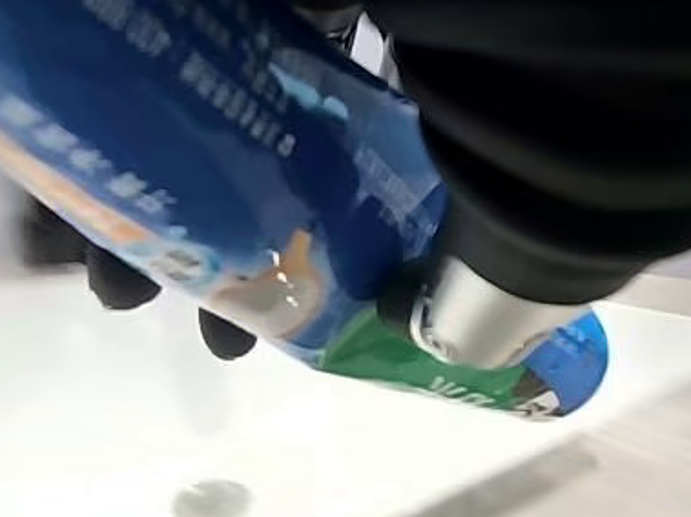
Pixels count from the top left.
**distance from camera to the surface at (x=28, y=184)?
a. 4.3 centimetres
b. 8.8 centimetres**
b

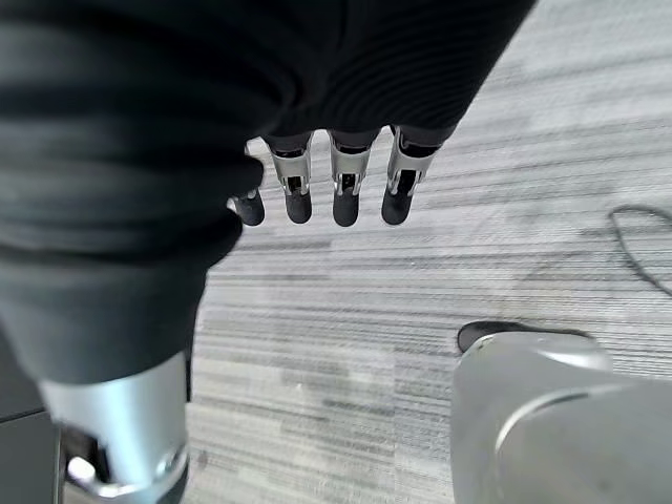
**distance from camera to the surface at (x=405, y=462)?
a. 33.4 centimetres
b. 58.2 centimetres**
b

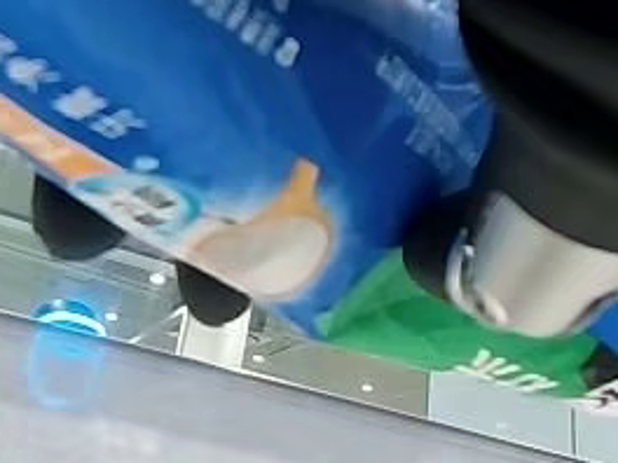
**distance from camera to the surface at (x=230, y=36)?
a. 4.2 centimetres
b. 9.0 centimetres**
b

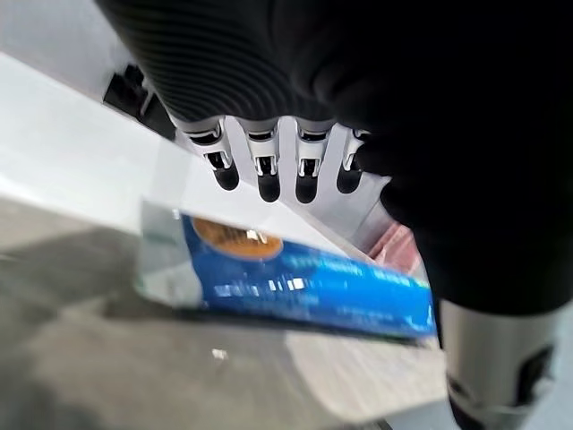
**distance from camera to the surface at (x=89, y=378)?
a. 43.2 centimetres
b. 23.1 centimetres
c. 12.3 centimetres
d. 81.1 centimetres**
c

